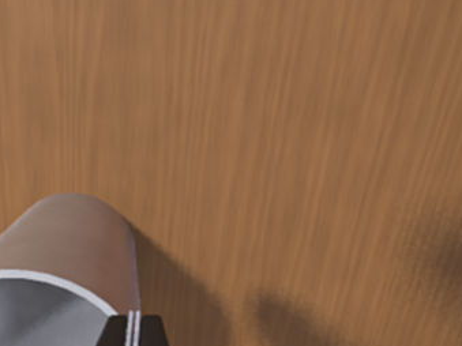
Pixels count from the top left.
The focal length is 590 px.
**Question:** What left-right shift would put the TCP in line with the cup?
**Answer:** For the cup: 56 millimeters to the left.

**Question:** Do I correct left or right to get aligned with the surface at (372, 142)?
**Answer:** Right, judging by the image.

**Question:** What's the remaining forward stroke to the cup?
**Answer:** Estimated 85 millimeters.

